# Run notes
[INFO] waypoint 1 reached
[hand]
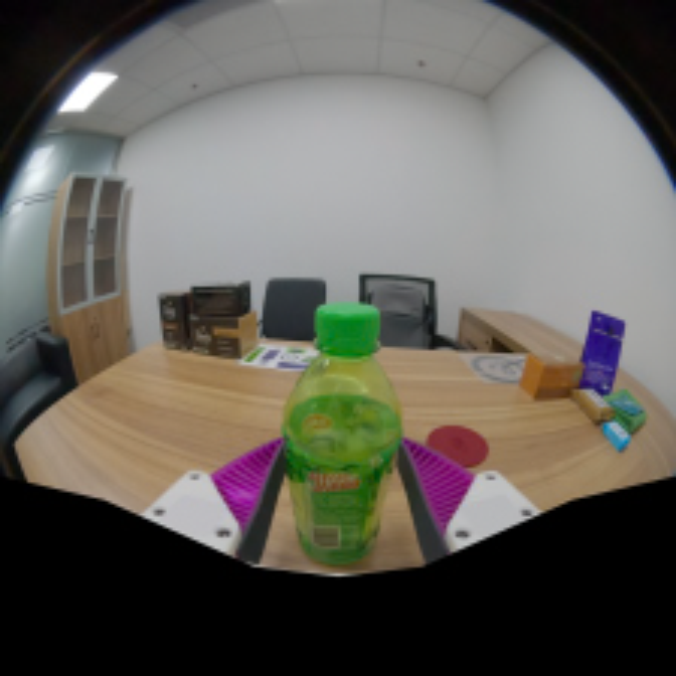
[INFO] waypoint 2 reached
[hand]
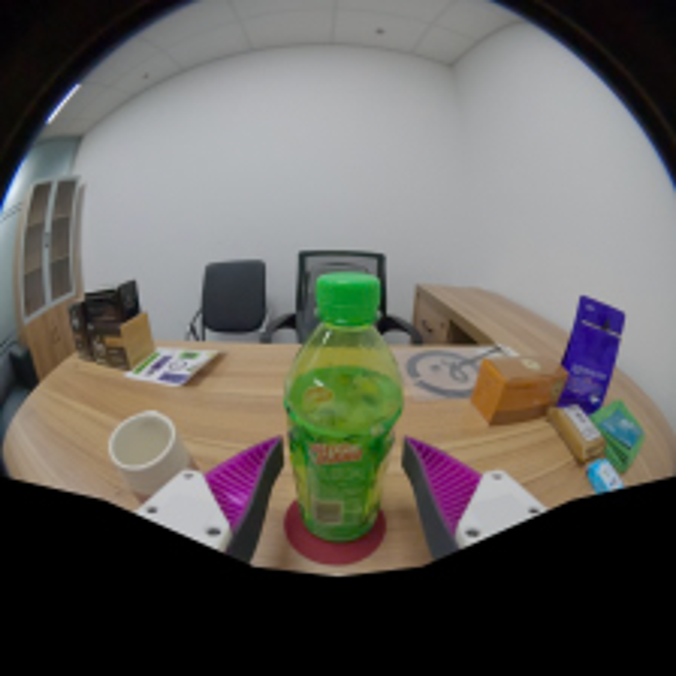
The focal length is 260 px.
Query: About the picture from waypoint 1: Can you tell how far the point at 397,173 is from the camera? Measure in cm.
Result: 145 cm
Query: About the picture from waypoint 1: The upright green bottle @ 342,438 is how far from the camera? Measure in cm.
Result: 11 cm
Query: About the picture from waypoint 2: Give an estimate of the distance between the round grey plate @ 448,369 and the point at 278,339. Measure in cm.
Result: 125 cm
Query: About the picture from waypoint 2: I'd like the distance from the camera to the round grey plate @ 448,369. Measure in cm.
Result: 46 cm
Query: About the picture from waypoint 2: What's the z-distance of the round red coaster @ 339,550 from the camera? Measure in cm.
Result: 16 cm
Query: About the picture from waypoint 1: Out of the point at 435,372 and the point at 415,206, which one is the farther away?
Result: the point at 415,206
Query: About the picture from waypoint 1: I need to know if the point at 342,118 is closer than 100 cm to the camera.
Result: no
